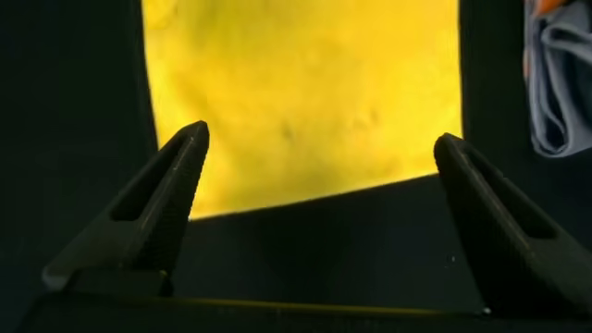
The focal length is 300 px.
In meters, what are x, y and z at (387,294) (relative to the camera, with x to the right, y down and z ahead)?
(0.101, 0.134, 0.309)

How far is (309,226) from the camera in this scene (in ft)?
0.889

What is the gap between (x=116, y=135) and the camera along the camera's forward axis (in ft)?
0.704

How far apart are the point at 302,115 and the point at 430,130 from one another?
13.3cm

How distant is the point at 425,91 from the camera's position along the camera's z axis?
28.2 cm

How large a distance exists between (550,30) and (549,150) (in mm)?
124

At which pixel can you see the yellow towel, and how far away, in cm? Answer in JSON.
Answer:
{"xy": [305, 97], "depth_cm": 25.0}

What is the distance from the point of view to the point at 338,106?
0.850 feet

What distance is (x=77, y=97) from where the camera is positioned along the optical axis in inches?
8.10

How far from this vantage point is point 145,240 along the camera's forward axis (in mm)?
73

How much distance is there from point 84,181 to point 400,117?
0.265 m

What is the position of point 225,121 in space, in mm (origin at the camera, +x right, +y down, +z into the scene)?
(-51, -34, 233)

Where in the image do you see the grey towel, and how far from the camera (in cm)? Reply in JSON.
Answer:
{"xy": [558, 88], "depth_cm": 30.1}

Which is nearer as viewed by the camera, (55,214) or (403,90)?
(55,214)

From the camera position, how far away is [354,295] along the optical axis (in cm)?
29.6

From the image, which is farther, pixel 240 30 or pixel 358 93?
pixel 358 93

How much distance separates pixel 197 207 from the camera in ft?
0.775

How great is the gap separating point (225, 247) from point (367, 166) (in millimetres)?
145
